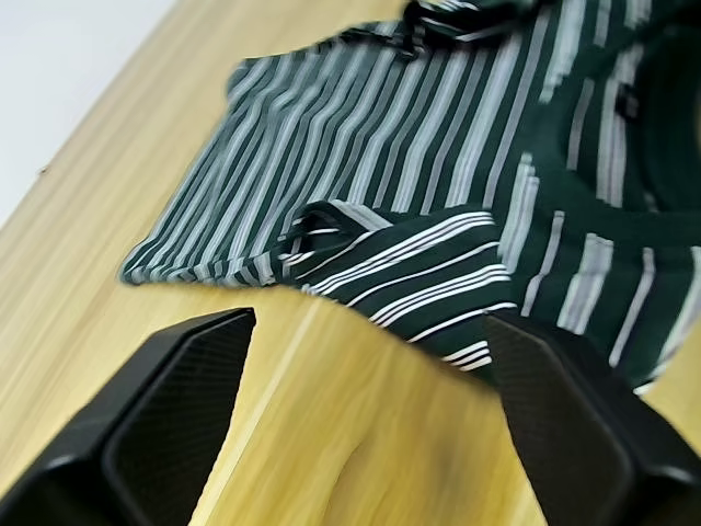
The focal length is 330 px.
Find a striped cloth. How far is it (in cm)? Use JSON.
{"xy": [439, 186], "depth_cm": 21.0}
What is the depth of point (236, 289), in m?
0.258
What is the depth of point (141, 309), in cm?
30.2
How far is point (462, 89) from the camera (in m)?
0.241
